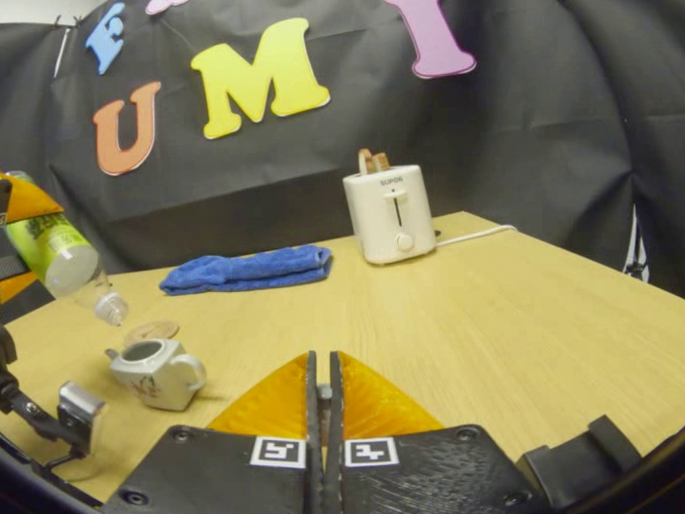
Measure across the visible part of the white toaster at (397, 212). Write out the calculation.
True span: about 12.8 cm
Edges: (352, 223), (428, 205)
Span in pixels = sqrt((428 - 352)^2 + (223 - 205)^2) = 78 px
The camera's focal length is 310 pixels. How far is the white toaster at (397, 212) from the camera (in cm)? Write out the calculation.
Depth = focal length * true span / span in pixels = 310 * 12.8 / 78 = 50.9 cm
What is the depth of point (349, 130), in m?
0.71
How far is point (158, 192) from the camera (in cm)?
83.0
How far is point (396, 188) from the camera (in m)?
0.47
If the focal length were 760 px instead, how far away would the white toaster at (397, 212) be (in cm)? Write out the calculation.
Depth = focal length * true span / span in pixels = 760 * 12.8 / 78 = 124.7 cm
